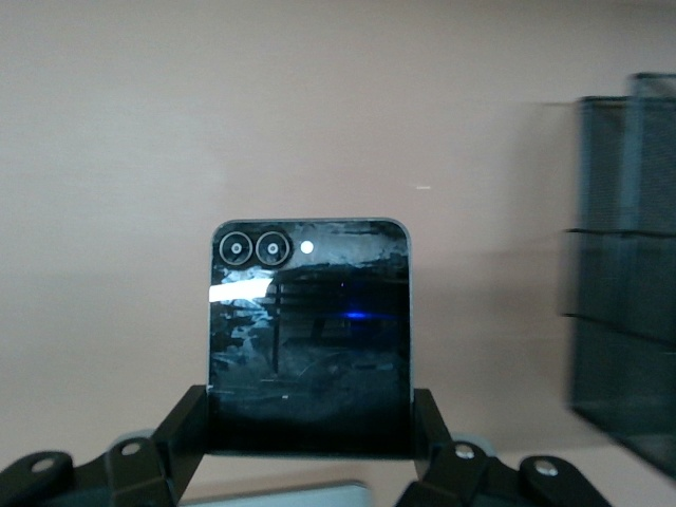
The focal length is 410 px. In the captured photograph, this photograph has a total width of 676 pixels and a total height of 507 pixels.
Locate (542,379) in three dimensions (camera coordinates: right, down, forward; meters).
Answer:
(0.213, 0.132, 0.430)

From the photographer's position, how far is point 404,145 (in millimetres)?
398

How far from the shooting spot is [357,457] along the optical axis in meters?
0.14

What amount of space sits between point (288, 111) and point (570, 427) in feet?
1.45

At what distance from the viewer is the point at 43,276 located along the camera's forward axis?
1.214 feet

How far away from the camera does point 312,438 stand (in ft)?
0.47

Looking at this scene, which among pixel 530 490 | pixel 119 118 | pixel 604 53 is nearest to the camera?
pixel 530 490

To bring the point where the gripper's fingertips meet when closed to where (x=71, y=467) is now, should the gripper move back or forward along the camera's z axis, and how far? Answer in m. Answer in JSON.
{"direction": "back", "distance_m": 0.055}

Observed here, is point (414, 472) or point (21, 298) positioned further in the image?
point (414, 472)

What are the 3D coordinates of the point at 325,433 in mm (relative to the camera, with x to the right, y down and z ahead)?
(-5, 63, 145)

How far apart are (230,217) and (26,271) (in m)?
0.19

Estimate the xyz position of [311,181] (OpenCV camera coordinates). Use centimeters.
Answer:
(-2.8, -7.0, 39.0)

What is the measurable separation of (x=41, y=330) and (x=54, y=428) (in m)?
0.09

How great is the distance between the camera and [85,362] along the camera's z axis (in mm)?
379

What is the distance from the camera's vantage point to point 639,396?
0.34m

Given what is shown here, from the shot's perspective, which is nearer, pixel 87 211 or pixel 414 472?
pixel 87 211

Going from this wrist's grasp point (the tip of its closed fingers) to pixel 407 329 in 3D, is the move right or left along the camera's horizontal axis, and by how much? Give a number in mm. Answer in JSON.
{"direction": "right", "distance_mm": 35}

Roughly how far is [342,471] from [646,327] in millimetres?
307

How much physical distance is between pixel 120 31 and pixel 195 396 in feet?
1.20

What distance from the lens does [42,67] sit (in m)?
0.36

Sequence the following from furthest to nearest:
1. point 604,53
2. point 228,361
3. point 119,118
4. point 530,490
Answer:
point 604,53, point 119,118, point 228,361, point 530,490

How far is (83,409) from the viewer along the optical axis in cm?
38.2

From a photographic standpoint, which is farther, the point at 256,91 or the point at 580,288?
the point at 580,288

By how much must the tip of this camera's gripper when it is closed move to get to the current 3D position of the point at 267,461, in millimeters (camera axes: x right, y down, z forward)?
(-62, 146, 242)

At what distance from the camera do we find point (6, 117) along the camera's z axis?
35.8 cm

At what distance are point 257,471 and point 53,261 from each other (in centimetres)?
27.9

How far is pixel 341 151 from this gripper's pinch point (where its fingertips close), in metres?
0.28
